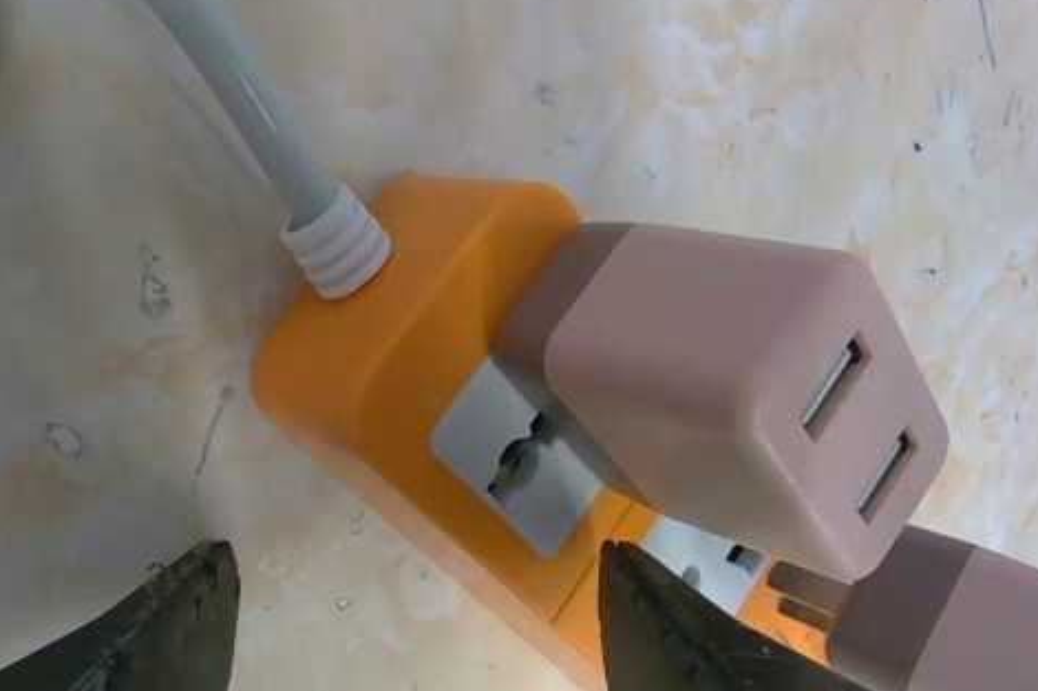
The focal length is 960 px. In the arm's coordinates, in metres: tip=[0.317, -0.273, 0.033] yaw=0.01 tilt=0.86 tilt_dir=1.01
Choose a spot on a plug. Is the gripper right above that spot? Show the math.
Plug: pixel (714, 354)
Going straight down, the gripper lands at: (352, 536)
Offset right in the picture: about 0.006 m
Offset up in the picture: about 0.037 m
Picture right, in the arm's axes = (cos(yaw), sin(yaw)) = (cos(0.01), sin(0.01)) = (1.000, 0.010)
Picture up, in the arm's axes = (-sin(yaw), cos(yaw)) = (-0.010, 1.000)
Move = offset right * picture right + offset up * picture up = 0.006 * (1.000, 0.010) + 0.037 * (-0.010, 1.000) = (0.006, 0.037) m
Goal = tip + move = (0.317, -0.273) + (0.006, 0.037) = (0.323, -0.236) m
Length of the move = sqrt(0.006^2 + 0.037^2) = 0.037 m
Lined up (within 0.02 m)? 0.037 >= 0.02, so no
